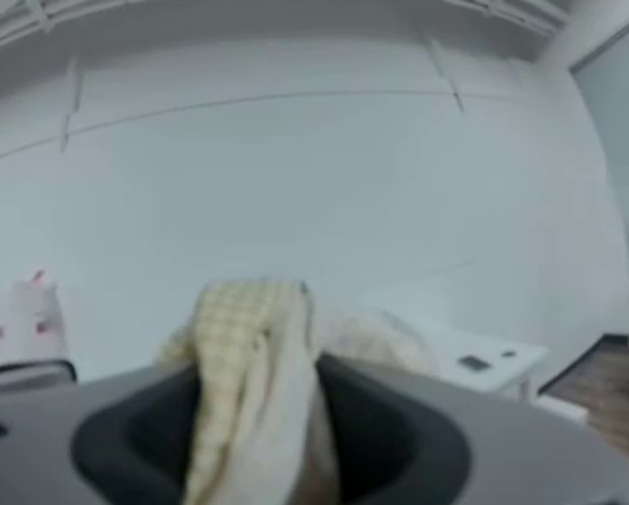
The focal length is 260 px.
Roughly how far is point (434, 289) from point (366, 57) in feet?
4.884

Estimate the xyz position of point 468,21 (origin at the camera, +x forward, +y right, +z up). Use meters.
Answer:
(1.771, 1.498, 2.019)

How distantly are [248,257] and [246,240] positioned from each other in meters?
0.084

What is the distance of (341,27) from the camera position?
146.6 cm

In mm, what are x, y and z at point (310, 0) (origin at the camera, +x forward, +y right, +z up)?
(1442, 38, 1806)

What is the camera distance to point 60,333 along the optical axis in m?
0.957

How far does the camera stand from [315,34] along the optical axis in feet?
4.647

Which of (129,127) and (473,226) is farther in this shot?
(473,226)

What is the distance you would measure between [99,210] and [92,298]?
45.1 cm

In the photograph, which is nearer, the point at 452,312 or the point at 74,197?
the point at 74,197

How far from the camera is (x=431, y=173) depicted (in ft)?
4.826

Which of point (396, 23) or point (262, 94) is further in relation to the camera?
point (396, 23)

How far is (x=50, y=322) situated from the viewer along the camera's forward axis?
0.900 metres

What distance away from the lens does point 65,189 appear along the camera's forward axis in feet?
3.321

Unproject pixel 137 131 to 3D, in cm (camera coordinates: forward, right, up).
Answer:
(112.4, -93.1, 64.4)

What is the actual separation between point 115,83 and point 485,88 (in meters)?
2.609

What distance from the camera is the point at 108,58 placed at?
1109 millimetres

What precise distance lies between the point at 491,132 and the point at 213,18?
6.789 ft

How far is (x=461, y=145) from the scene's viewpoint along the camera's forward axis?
5.080 ft

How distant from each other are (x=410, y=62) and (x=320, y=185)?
1.182 meters

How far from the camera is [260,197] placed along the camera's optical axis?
1245mm
